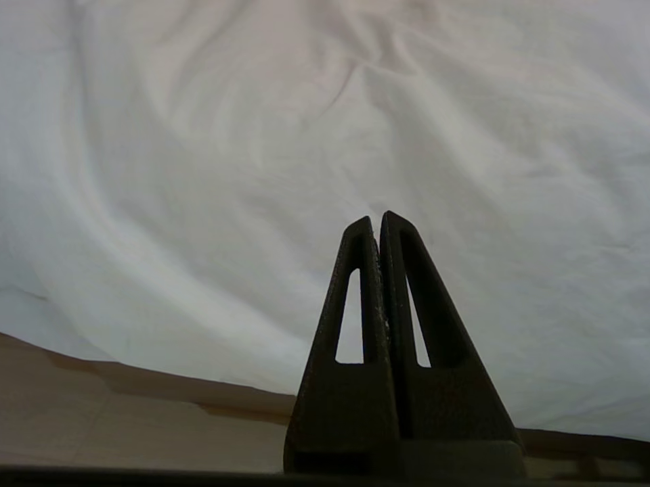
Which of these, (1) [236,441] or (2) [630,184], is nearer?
(2) [630,184]

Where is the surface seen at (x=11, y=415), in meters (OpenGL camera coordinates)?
(-0.556, -0.307, -0.785)

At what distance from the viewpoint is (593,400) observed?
1.037 ft

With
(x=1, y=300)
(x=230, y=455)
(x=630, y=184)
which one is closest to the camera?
(x=630, y=184)

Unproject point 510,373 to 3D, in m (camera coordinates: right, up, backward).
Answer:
(0.136, -0.096, -0.313)

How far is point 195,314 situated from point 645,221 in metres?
0.32

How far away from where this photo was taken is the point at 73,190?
31.7 centimetres

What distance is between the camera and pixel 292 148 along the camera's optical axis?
12.59 inches

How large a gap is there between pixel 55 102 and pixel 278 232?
19.9 centimetres

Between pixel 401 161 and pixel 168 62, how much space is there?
202 mm

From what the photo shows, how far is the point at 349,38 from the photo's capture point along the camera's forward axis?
38.2 centimetres

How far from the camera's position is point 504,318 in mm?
305

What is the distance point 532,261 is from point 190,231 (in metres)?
0.24

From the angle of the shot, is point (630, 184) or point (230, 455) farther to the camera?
point (230, 455)

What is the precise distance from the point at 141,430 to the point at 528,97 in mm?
761

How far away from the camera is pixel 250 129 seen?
0.32 metres

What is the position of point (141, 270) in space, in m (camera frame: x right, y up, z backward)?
(-0.129, -0.019, -0.313)

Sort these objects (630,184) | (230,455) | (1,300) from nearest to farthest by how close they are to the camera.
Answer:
(630,184), (1,300), (230,455)

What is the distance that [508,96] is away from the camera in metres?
0.32

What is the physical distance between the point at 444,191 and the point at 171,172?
195 millimetres

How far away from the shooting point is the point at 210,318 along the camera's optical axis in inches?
12.45

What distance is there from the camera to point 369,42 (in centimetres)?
37.4

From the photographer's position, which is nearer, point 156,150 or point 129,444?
point 156,150
